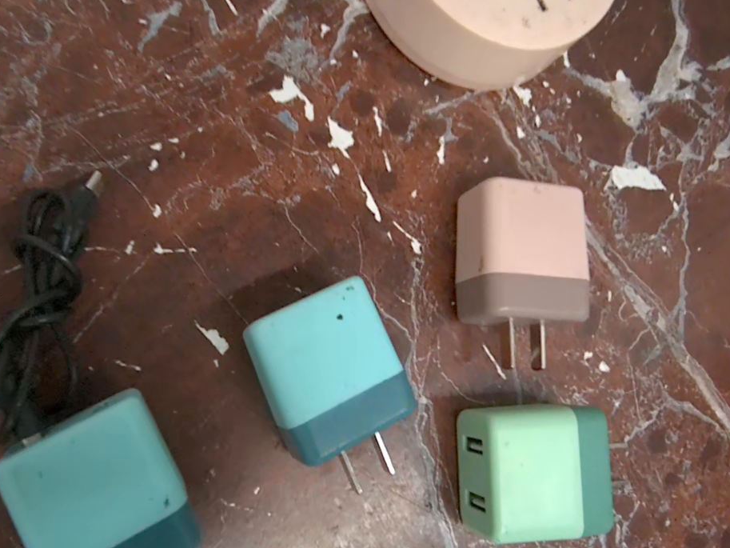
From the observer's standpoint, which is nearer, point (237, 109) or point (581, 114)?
point (237, 109)

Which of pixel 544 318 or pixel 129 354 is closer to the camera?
pixel 129 354

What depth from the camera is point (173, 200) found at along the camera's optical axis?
0.18 metres

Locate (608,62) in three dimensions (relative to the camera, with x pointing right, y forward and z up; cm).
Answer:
(10.3, 25.3, 8.4)

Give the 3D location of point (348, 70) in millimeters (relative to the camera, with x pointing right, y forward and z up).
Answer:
(-8, 208, 70)

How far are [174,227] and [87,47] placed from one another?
0.06 meters

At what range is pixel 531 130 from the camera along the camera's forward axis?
23.4 centimetres

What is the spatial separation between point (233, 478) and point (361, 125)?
0.417 feet

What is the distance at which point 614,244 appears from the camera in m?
0.24

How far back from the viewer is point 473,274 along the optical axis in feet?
0.64

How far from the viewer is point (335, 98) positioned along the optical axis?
205mm

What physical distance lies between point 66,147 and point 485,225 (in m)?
0.14

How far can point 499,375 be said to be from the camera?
212mm

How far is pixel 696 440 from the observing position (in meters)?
0.24

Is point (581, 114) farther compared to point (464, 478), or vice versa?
point (581, 114)

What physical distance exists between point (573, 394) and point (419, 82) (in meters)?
0.13

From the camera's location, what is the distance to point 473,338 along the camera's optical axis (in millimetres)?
211

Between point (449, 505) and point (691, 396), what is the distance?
0.12m

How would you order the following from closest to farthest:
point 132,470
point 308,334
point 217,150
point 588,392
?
point 132,470
point 308,334
point 217,150
point 588,392

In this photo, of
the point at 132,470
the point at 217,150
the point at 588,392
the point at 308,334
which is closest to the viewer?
the point at 132,470

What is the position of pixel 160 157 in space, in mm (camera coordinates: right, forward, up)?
(-70, 179, 36)

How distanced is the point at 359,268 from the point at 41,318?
4.15 inches

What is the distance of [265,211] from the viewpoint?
189mm
